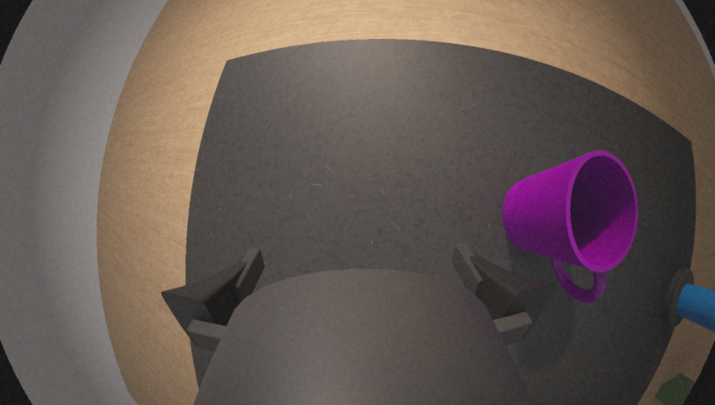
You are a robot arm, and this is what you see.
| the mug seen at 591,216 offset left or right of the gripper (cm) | right 18.0 |
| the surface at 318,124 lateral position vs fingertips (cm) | left 3.9 |
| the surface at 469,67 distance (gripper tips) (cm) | 21.9 |
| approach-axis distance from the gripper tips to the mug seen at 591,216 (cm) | 1.1 |
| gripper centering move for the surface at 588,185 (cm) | right 17.2; up 3.5 |
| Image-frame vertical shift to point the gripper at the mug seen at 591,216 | up |
